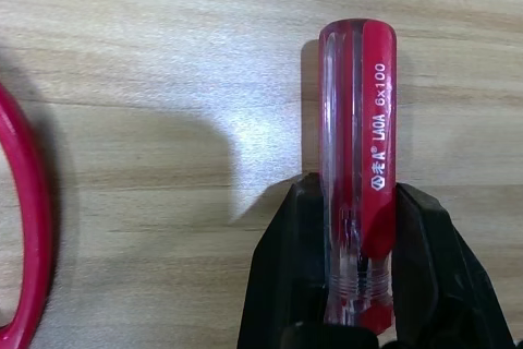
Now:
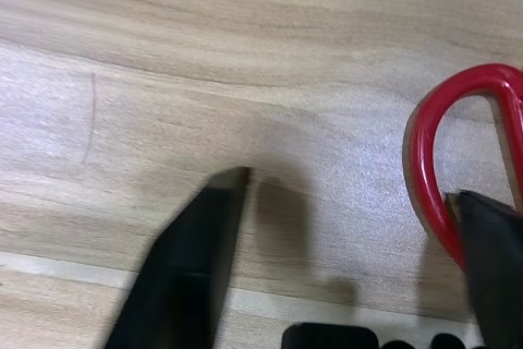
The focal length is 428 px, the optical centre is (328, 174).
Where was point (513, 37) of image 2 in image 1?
out of view
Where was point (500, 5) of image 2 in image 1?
out of view
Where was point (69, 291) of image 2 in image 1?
out of view
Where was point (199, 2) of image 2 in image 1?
out of view
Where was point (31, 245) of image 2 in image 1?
out of view
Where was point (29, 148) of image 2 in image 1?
out of view
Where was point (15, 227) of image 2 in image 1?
out of view
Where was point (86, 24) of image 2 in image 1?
out of view
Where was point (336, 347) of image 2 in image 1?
on the gripper
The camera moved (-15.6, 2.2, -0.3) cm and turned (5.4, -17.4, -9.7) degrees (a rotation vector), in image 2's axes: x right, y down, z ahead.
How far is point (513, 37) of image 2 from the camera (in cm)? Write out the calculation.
In image 1: out of view, so can't triangulate
Depth: about 12.5 cm
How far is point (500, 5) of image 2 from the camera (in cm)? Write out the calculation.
In image 1: out of view, so can't triangulate
Depth: about 12.6 cm
